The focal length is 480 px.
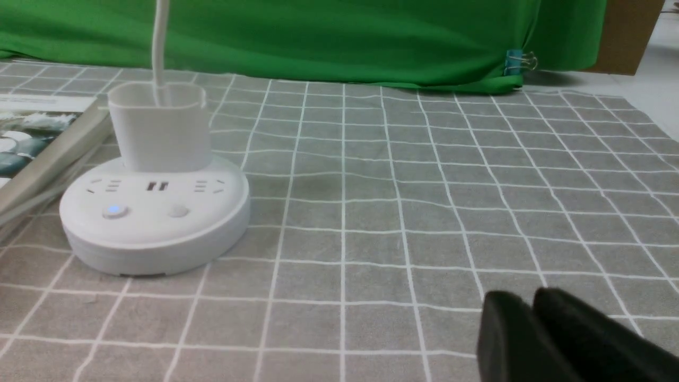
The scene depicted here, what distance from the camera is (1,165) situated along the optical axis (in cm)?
36.1

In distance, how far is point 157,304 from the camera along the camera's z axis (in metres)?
0.312

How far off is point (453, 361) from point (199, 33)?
524 mm

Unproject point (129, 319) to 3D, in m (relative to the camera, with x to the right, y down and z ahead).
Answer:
(-0.137, 0.074, 0.300)

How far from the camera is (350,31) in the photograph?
2.026 feet

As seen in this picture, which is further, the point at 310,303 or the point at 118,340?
the point at 310,303

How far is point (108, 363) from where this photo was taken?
0.274 meters

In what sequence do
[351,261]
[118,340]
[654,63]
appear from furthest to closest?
[654,63], [351,261], [118,340]

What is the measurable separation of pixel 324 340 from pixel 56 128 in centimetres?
29.6

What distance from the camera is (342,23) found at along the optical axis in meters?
0.612

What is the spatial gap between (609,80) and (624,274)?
1.513 feet

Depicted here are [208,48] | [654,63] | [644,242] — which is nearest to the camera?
[644,242]

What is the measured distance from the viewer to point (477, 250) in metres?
0.377

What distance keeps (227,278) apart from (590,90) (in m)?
0.587

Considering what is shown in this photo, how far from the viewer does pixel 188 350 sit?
0.285m

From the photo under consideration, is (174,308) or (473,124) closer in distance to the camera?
(174,308)

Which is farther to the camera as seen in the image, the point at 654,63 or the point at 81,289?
the point at 654,63

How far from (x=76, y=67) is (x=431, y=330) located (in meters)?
0.567

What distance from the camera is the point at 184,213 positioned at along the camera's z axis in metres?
0.341

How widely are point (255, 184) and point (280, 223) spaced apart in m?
0.061

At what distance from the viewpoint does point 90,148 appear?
0.453m

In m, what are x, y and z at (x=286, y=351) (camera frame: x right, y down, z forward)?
(-0.038, 0.091, 0.290)

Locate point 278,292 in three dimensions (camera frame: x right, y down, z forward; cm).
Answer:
(-4.8, 6.3, 32.7)
